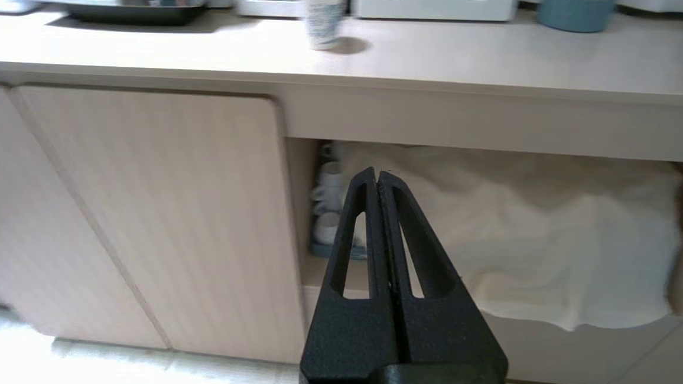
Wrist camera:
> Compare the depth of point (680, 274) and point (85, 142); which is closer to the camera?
point (85, 142)
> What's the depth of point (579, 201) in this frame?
753 mm
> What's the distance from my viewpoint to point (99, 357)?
1128 mm
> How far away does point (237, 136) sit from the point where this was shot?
593 mm
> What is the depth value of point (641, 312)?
791 mm
